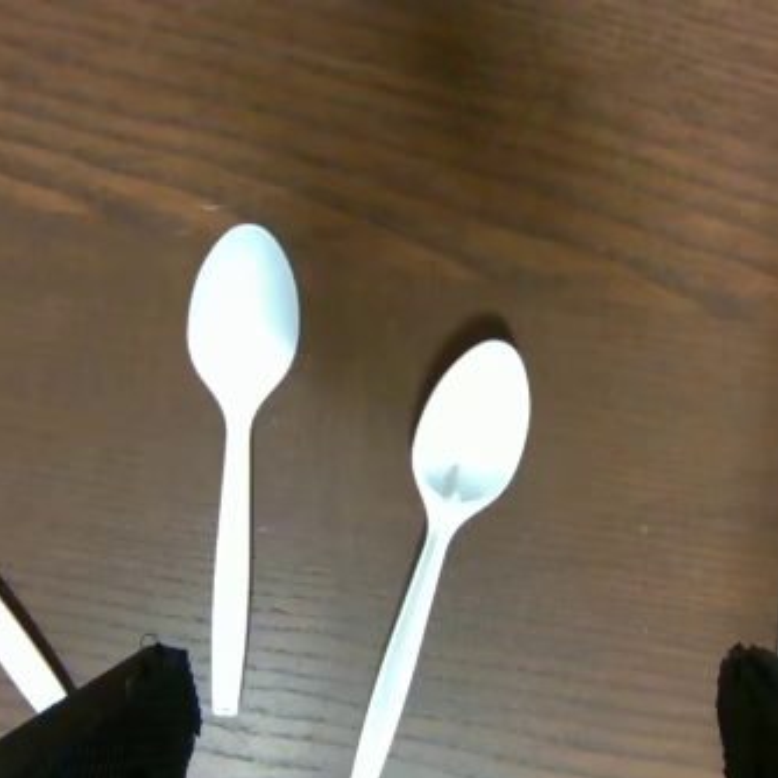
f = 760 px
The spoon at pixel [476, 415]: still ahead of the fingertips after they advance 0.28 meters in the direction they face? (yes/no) No.
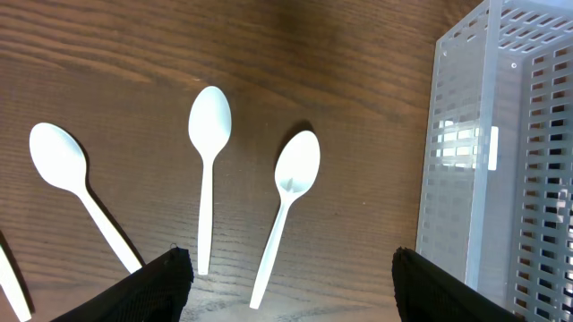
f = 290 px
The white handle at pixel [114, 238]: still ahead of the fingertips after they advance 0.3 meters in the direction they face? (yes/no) No.
